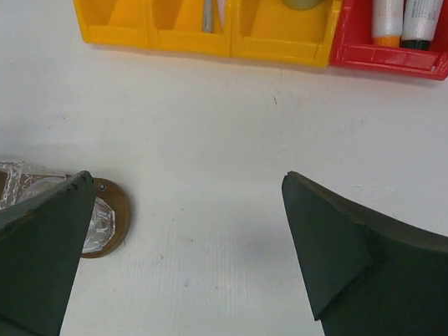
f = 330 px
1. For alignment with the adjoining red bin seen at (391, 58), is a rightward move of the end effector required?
yes
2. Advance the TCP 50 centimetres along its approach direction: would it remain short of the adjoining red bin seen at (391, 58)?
no
